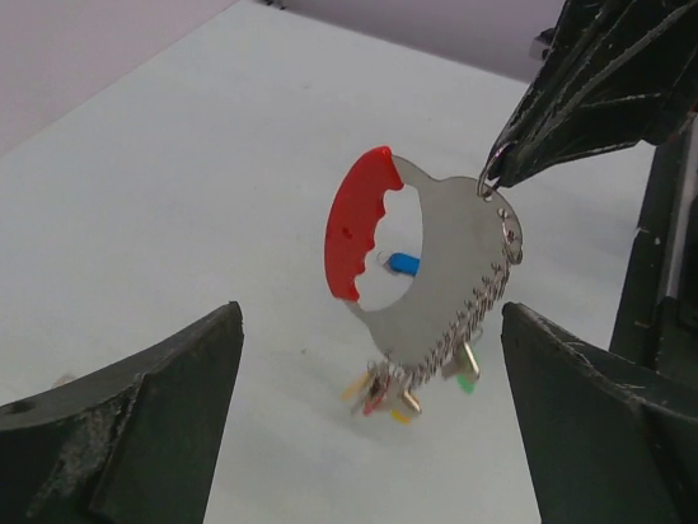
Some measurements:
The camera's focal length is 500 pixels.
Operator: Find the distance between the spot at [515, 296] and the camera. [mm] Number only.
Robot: 486
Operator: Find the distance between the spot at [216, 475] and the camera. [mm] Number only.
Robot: 385
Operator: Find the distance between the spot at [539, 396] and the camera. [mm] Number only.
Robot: 115
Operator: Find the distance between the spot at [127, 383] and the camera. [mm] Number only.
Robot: 90
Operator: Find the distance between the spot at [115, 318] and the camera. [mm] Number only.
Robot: 473
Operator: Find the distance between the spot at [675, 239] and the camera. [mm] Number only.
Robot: 528
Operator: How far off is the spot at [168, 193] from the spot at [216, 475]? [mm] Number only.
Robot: 322
